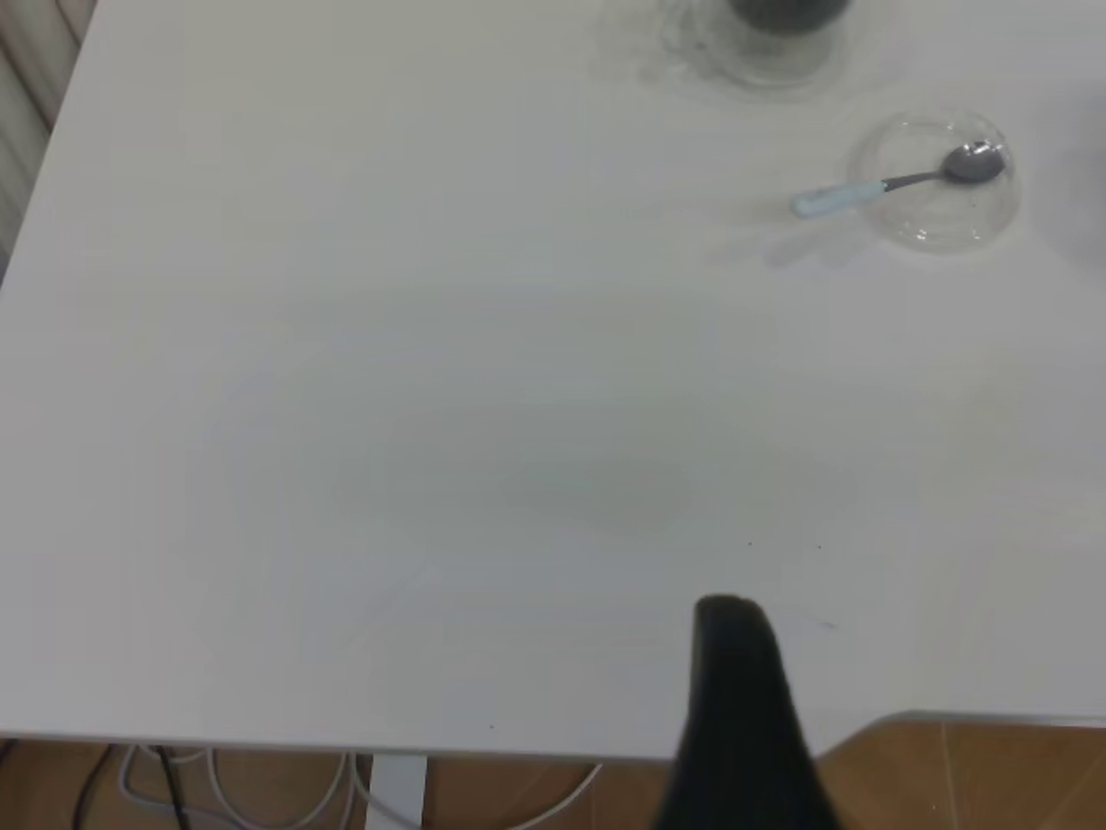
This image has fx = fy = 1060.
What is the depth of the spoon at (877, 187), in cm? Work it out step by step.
Actual size ≈ 12.1 cm
Opposite edges: (792, 209), (1002, 157)
Apparent size = √((1002 - 792)² + (209 - 157)²) = 216 px
Distance from the camera = focal length × actual size / apparent size = 1060 × 12.1 / 216 = 59.4 cm
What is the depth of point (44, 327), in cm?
53.4
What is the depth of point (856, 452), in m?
0.505
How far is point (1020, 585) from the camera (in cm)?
47.6
